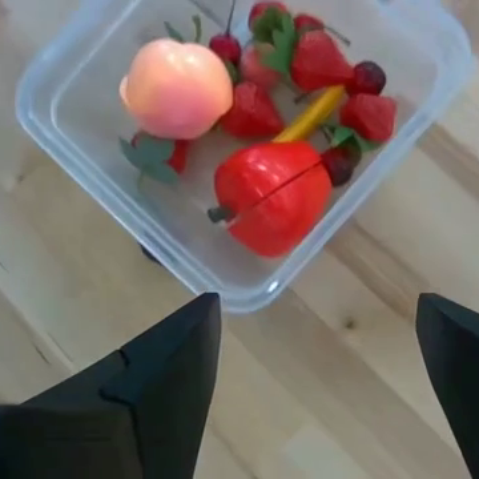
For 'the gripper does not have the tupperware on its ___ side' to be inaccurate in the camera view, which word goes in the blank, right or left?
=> right
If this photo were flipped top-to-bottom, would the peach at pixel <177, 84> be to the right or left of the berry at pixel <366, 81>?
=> left
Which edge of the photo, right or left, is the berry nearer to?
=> right
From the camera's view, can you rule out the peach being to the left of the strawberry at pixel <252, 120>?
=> no
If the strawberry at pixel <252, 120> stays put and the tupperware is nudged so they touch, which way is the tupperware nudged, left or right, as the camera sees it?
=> left
